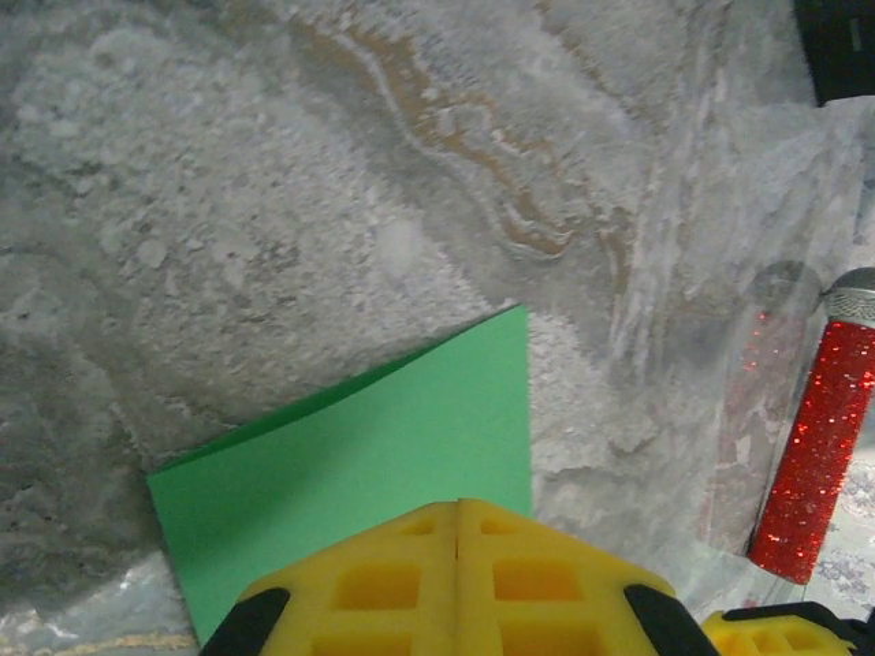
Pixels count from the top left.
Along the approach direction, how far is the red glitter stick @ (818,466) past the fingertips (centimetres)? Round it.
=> 23cm
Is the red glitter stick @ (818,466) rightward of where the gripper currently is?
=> yes
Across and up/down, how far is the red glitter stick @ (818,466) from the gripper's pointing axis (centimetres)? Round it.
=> 26cm right; 18cm down
